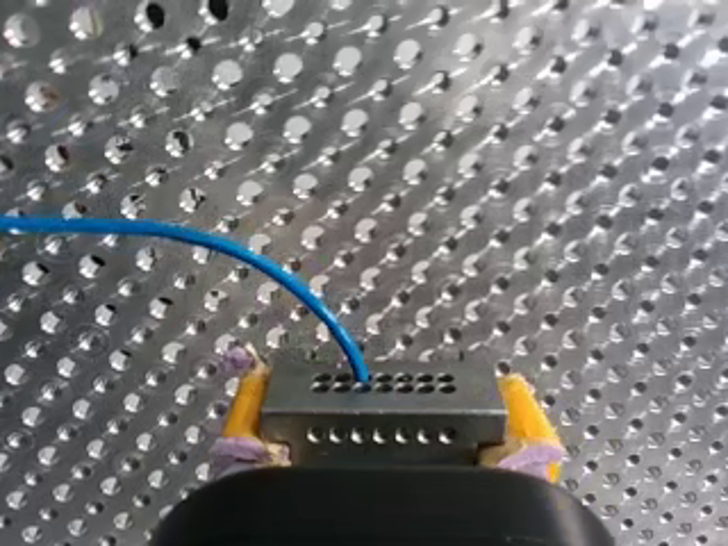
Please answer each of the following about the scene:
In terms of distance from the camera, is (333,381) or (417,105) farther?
(417,105)

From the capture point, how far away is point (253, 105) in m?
0.232

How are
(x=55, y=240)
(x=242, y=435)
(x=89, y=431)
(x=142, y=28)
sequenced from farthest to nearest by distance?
(x=89, y=431)
(x=55, y=240)
(x=142, y=28)
(x=242, y=435)

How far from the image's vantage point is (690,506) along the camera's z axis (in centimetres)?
32.8

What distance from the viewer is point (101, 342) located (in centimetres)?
26.6

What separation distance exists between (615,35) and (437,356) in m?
0.135

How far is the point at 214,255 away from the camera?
25.5cm

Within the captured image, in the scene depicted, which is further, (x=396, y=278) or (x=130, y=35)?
(x=396, y=278)

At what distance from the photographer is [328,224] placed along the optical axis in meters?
0.252

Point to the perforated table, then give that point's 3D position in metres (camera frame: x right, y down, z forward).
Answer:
(629, 171), at (0.098, -0.037, 0.254)

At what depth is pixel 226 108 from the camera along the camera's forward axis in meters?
0.232

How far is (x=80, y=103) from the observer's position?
228 millimetres

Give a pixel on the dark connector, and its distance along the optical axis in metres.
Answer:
(381, 401), 0.137 metres

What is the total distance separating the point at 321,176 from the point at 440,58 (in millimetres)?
57

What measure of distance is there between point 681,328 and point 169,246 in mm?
209

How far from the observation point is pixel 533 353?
0.930 ft

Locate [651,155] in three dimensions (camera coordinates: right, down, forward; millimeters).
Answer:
(106, -43, 252)

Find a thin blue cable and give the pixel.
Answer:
(174, 233)

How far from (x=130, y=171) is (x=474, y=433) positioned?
0.160m

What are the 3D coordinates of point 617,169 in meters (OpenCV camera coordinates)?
(0.094, -0.038, 0.253)
